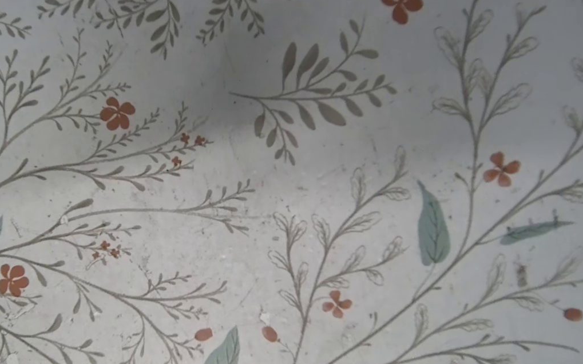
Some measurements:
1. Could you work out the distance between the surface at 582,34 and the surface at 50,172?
23.0 cm.
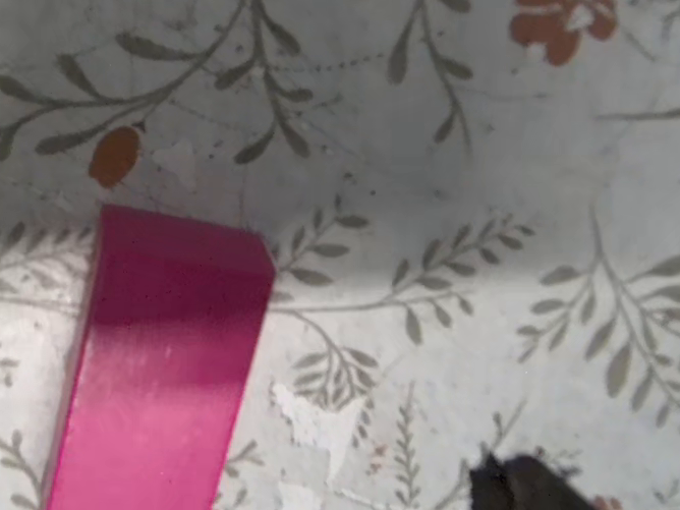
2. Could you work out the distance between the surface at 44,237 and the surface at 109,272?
1.8 cm.
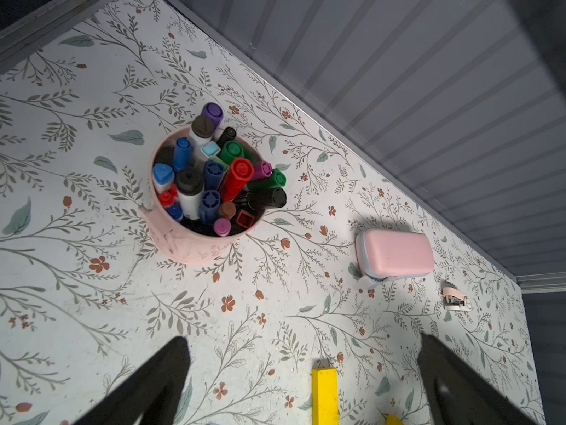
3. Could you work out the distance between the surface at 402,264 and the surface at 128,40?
48.0 cm.
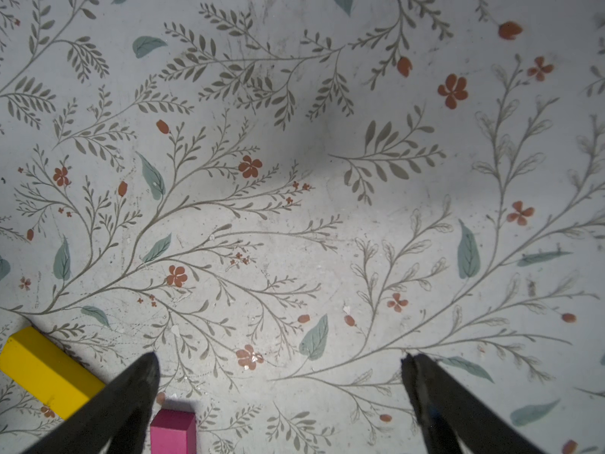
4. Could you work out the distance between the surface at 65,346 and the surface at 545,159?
34.9 cm.
